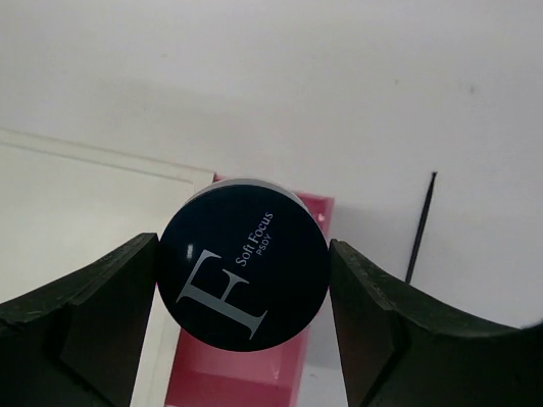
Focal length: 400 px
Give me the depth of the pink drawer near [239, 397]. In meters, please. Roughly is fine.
The camera is 0.28m from the pink drawer near [239, 397].
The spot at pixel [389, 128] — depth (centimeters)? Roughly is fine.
Somewhere near 43cm.
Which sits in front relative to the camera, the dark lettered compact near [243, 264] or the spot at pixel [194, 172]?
I'd say the dark lettered compact near [243, 264].
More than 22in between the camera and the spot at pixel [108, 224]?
no
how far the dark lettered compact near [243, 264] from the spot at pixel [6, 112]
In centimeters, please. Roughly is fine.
Somewhere around 41cm.
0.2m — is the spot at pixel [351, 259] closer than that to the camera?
yes
